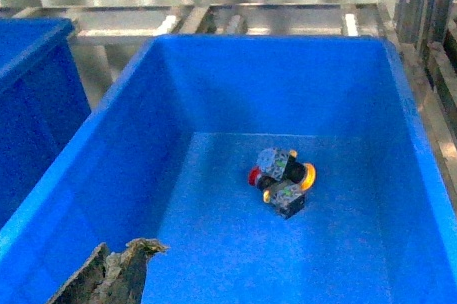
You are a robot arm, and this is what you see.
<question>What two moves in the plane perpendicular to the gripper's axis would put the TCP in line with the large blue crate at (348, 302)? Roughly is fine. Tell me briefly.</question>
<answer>Shift 0.06 meters to the right and 0.27 meters down.</answer>
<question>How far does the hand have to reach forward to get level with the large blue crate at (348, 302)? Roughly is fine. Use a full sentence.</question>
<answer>Along where the gripper points, the separation between its tips and the large blue crate at (348, 302) is 0.23 meters.</answer>
